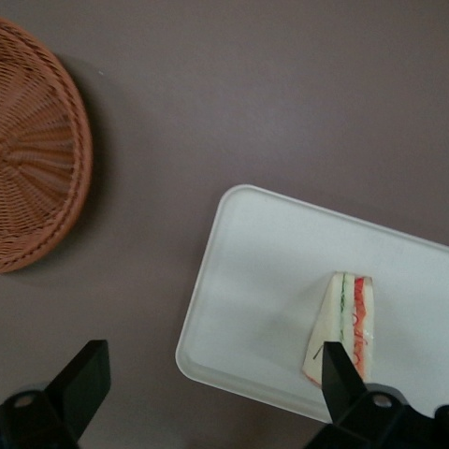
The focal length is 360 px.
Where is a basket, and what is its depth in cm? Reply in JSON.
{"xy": [17, 137], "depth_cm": 44.1}
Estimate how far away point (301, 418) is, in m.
0.483
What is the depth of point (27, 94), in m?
0.433
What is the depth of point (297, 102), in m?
0.430
